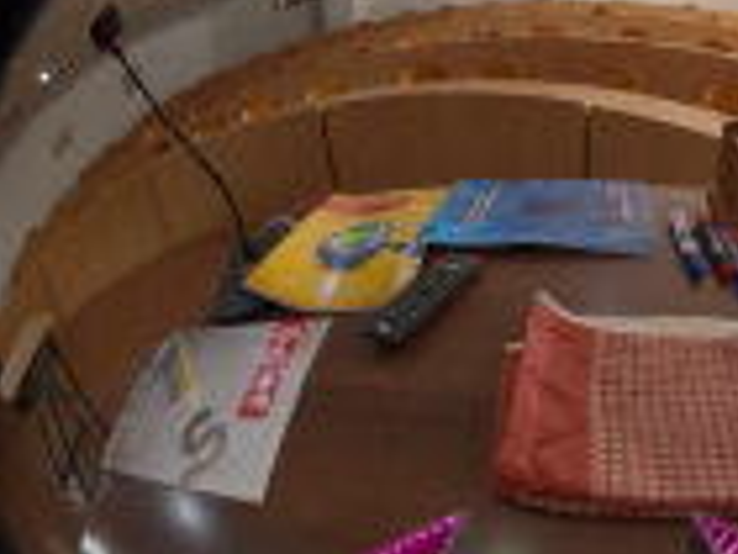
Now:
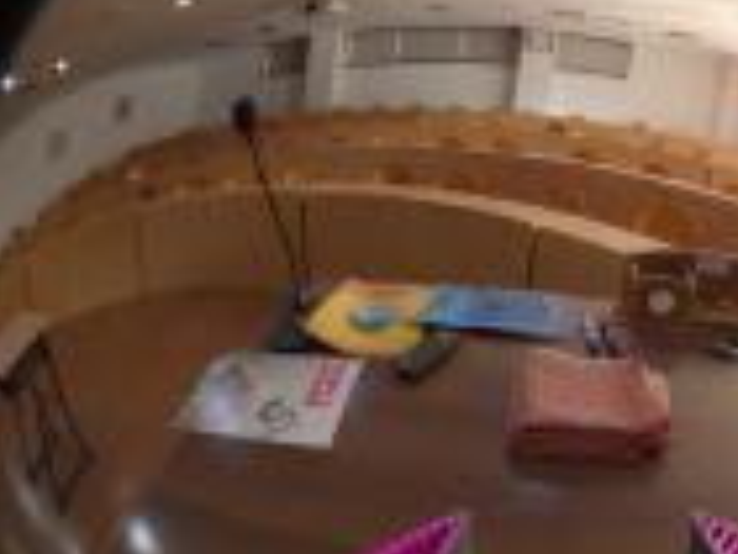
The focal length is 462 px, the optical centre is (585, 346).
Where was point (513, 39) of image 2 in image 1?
out of view
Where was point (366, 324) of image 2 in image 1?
[342, 259]
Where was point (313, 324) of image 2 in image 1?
[263, 275]
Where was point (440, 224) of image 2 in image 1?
[477, 115]
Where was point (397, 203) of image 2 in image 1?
[427, 99]
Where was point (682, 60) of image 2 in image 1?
out of view
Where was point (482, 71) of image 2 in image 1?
out of view
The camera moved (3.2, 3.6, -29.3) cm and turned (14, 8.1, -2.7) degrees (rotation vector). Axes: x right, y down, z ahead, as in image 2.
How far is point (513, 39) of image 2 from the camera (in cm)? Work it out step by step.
Same point in image 1: out of view, so can't triangulate
Depth ≈ 611.2 cm
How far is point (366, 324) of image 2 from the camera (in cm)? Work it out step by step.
Same point in image 1: (342, 259)
Lens distortion: too large to triangulate
Depth ≈ 75.1 cm
